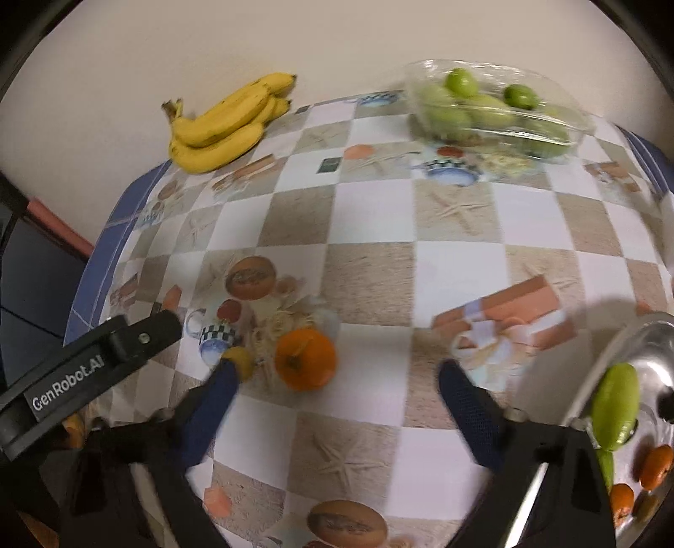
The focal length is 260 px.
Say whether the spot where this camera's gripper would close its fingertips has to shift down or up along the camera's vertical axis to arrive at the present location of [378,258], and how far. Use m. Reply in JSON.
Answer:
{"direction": "up", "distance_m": 0.059}

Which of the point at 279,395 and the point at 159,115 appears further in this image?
the point at 159,115

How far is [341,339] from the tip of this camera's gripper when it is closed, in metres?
0.035

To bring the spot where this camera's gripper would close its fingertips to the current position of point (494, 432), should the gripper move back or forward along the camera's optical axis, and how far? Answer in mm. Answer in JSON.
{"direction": "back", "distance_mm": 74}

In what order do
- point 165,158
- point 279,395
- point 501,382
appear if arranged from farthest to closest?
point 165,158 → point 279,395 → point 501,382

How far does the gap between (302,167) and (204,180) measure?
0.169 m

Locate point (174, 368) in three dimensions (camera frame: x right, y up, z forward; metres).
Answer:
(-0.149, -0.073, 0.199)

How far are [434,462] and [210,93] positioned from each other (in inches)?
20.55

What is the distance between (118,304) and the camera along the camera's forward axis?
27.4 cm

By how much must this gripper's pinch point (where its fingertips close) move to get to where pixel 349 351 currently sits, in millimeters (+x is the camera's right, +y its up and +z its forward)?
(8, -2, 31)

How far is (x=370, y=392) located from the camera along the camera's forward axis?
146mm

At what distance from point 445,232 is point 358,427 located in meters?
0.142

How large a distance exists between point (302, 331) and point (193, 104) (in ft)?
1.437

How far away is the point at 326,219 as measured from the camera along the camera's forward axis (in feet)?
0.675

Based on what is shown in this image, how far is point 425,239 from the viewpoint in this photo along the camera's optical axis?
0.565ft

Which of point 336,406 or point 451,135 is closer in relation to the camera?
point 336,406

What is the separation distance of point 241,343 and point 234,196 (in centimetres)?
16.8

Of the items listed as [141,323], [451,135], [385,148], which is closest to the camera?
[141,323]

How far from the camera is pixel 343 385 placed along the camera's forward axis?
0.500 feet

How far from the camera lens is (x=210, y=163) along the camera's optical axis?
29.7 centimetres

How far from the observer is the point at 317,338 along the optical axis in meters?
0.144

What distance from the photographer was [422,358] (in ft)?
0.473

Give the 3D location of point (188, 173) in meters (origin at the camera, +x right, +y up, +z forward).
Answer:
(-0.240, 0.189, 0.342)

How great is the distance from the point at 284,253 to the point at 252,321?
6.0 cm

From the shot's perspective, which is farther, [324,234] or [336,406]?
[324,234]

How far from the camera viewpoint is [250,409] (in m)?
0.163

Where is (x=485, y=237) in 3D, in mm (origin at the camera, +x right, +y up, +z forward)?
(106, 37, 158)
